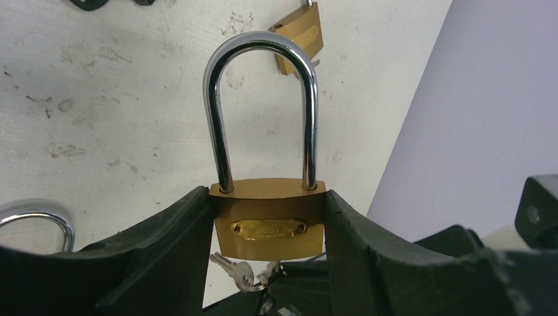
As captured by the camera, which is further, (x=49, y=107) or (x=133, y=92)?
(x=133, y=92)

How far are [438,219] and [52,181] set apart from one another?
0.718 meters

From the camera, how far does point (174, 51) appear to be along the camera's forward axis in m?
0.226

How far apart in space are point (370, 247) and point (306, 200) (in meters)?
0.054

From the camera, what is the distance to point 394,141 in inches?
25.85

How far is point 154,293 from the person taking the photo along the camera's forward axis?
0.244 feet

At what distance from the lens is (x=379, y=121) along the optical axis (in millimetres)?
556

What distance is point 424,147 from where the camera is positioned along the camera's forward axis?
678 millimetres

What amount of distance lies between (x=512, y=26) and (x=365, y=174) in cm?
42.1

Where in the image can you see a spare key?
(234,268)

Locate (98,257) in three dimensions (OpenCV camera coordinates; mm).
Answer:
(-35, 19, 55)

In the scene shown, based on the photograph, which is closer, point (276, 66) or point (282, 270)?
point (282, 270)

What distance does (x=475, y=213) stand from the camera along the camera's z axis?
2.019 feet

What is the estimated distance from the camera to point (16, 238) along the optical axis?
197 millimetres

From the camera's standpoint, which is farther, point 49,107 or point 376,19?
point 376,19

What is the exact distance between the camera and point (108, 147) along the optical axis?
0.219 m

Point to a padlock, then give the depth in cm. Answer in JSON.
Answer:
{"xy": [268, 220], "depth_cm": 12.8}

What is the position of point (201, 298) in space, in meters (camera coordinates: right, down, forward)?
(-0.032, 0.057, 0.118)

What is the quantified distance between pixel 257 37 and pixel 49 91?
6.08 inches
